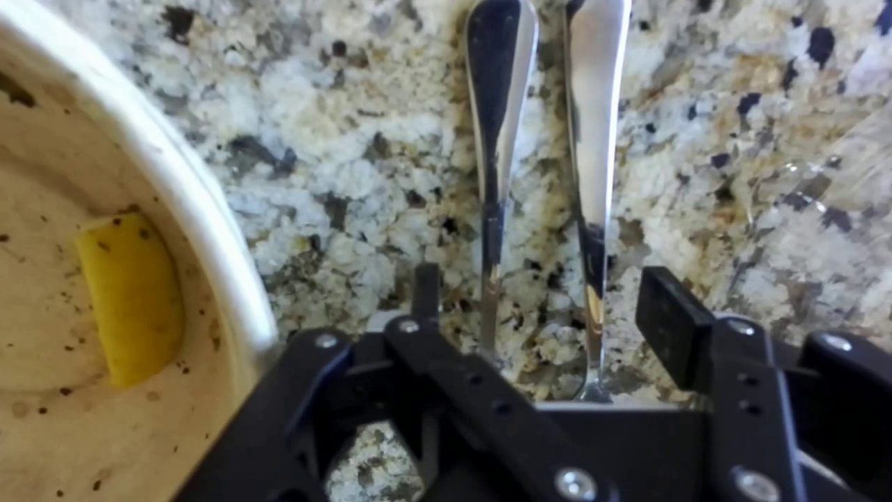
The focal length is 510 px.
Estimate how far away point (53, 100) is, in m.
0.14
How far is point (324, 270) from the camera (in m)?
0.18
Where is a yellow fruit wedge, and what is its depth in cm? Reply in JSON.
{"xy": [128, 267], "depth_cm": 15.5}
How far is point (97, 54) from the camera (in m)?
0.10
